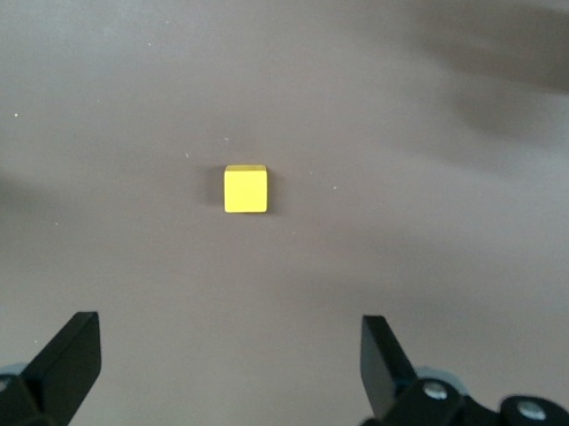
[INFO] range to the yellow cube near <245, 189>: 20.5 in.
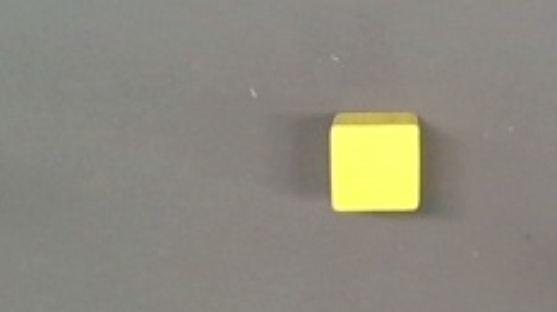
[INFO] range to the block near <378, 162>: 20.5 in.
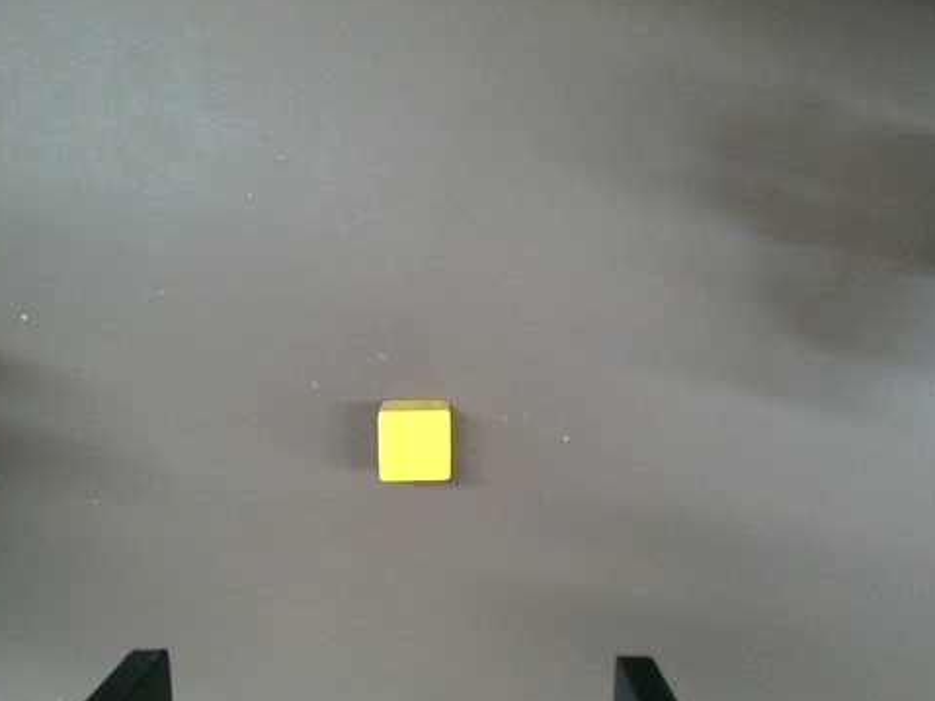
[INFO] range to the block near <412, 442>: 20.4 in.
